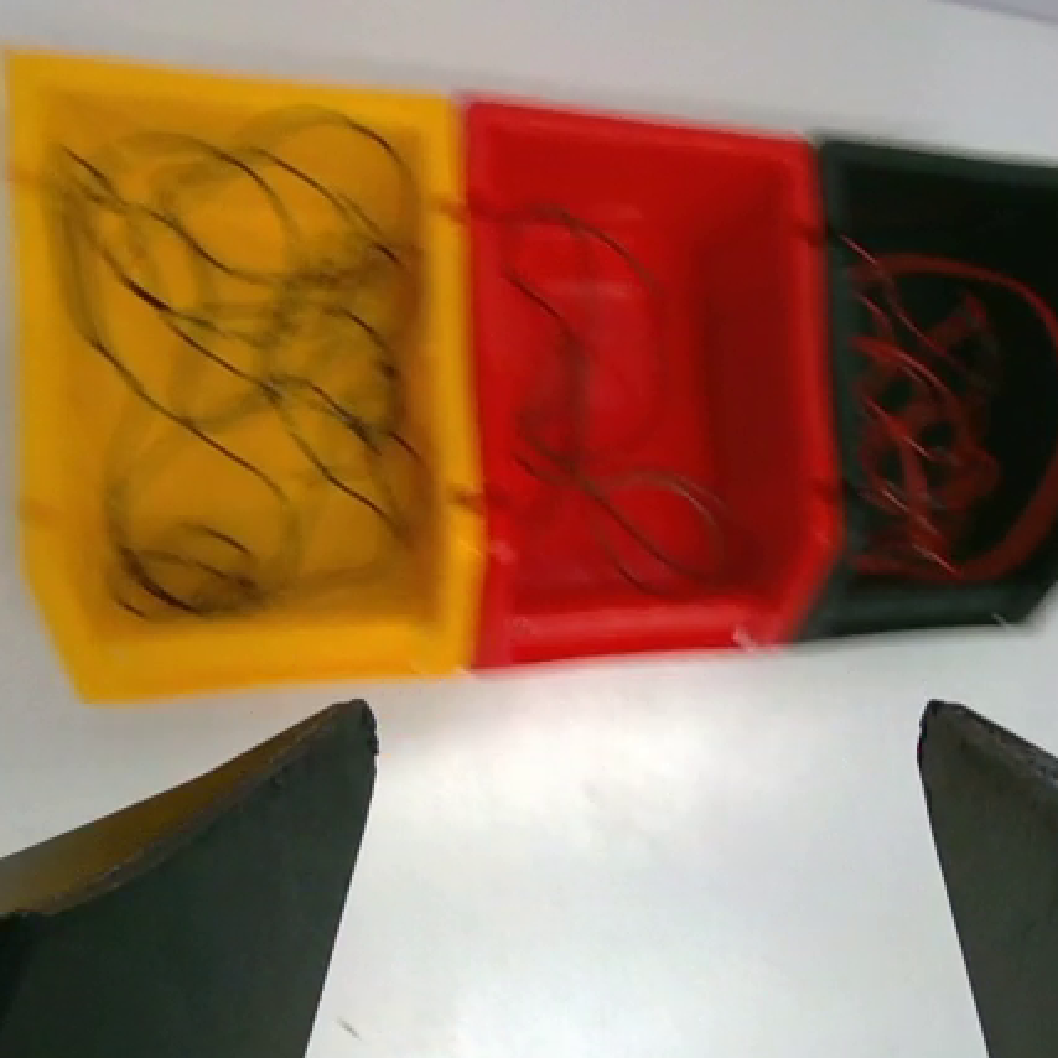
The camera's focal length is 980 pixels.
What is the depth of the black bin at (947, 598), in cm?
37.1
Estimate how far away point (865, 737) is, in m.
0.421
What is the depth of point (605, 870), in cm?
38.1
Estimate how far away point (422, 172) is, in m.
0.294
